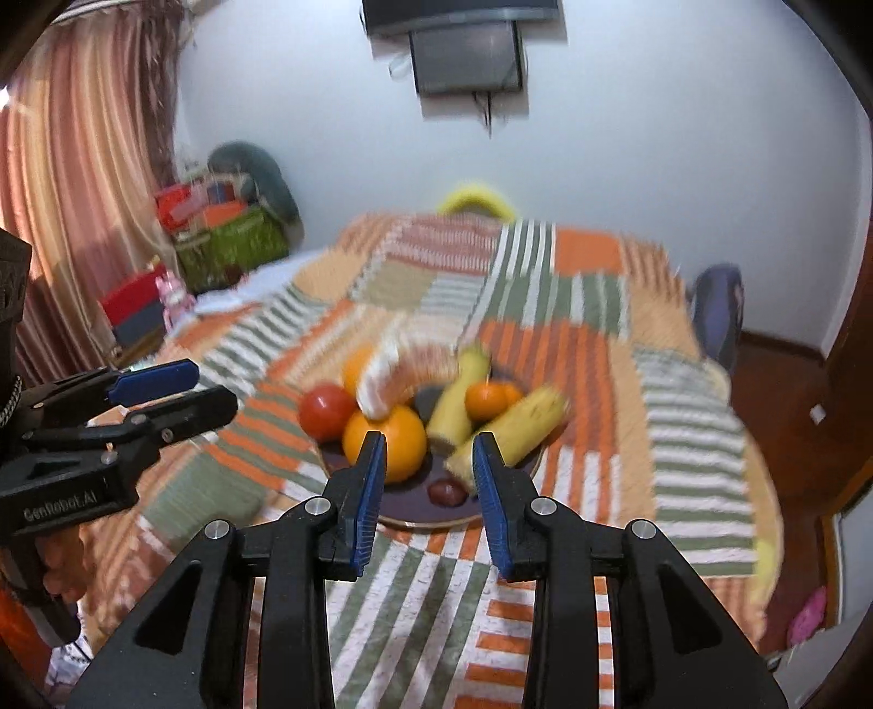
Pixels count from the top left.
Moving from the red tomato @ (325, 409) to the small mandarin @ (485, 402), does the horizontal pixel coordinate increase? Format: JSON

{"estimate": "yes"}

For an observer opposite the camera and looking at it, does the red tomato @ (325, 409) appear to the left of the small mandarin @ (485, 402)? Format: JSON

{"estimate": "no"}

